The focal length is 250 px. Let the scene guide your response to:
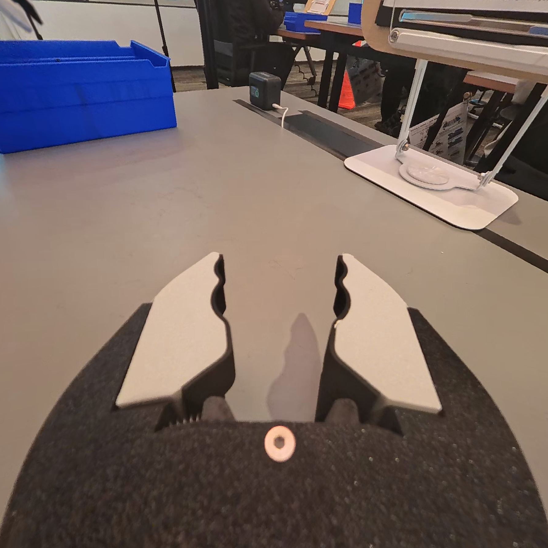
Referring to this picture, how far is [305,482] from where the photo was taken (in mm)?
44

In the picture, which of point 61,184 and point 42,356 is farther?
point 61,184

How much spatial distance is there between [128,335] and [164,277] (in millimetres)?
164

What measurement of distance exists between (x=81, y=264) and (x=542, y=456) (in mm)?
379

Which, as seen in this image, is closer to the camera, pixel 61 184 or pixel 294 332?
pixel 294 332

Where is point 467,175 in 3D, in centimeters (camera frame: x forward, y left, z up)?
(38.9, -31.4, 16.0)

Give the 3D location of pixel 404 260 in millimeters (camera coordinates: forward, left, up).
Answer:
(258, -139, 14)

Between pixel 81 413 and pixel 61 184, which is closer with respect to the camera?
pixel 81 413

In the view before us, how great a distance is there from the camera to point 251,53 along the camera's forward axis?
6.699ft

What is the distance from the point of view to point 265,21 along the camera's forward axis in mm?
1932

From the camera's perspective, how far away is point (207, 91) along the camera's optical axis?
0.66m

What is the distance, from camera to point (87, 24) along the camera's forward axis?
3.49m

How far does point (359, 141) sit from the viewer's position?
18.89 inches

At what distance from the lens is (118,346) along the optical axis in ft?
0.25

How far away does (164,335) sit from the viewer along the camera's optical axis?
0.257ft

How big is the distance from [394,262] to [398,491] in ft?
0.80

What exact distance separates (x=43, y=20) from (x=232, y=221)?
5201 mm

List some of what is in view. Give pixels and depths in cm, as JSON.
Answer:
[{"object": "small black charger", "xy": [264, 90], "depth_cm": 55.1}, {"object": "grey table", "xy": [210, 202], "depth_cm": 31.7}, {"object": "blue bin", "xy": [77, 94], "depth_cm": 37.4}]
